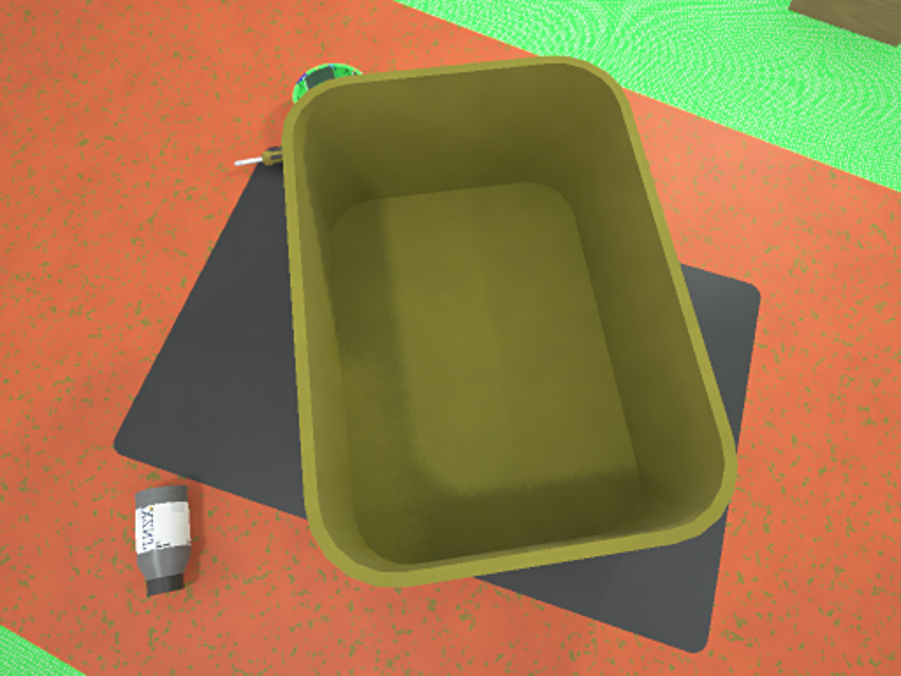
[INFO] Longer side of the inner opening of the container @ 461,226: 0.39 meters
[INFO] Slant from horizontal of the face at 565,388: 0°
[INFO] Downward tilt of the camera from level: 70°
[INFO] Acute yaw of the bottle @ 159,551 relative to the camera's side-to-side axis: 78°
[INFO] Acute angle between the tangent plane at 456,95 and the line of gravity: 0°
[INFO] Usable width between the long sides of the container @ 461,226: 0.28 meters
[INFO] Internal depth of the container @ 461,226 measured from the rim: 0.18 meters
